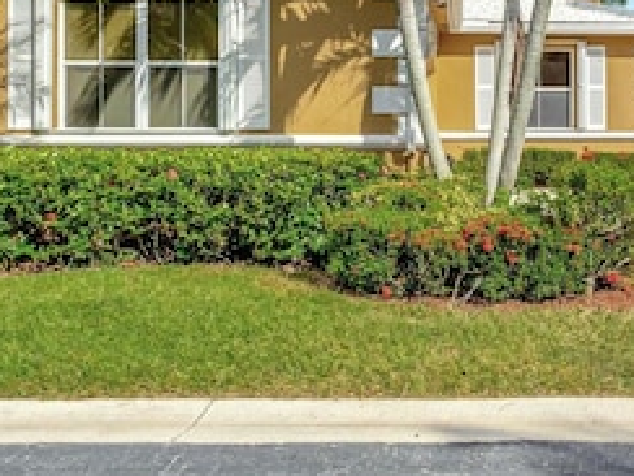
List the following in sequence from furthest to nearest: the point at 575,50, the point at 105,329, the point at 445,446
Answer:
the point at 575,50
the point at 105,329
the point at 445,446

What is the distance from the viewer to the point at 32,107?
10284 millimetres

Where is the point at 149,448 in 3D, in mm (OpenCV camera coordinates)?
(-815, 1057, 4556)

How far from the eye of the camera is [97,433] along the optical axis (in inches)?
190

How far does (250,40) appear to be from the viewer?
32.1ft

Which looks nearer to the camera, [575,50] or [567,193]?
[567,193]

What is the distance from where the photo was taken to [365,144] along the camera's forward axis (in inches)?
387

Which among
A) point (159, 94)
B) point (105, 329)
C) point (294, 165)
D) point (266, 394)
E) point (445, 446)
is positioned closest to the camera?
point (445, 446)

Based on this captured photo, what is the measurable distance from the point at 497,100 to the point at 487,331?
3.23m

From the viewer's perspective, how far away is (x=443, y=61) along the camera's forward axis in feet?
52.7

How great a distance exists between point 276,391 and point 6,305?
2942 mm

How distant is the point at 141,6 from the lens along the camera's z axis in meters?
10.1

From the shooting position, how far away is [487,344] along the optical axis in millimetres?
5487

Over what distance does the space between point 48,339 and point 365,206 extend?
9.10ft

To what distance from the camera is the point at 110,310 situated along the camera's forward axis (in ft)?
21.9

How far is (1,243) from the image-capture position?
8.51m

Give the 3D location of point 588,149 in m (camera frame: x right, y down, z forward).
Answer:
(5.72, -1.82, 15.75)

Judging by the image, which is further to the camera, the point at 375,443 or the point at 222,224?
the point at 222,224

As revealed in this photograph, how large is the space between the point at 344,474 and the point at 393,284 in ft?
9.12

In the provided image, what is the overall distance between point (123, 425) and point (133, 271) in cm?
329

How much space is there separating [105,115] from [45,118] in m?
0.66

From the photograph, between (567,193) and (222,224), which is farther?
(222,224)

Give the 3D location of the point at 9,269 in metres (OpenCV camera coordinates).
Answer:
(-2.92, 0.23, 8.63)
